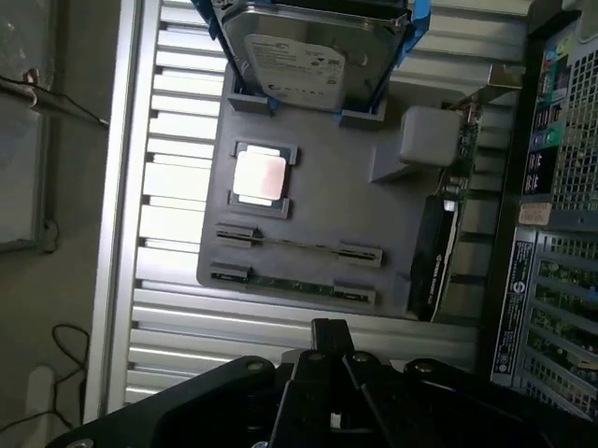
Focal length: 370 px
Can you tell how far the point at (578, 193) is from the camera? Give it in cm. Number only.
24.7

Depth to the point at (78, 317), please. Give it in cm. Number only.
123.1

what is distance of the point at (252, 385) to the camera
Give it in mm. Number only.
97

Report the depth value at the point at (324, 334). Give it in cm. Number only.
13.8

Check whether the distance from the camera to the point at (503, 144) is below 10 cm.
No.

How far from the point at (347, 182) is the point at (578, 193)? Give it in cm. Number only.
16.9

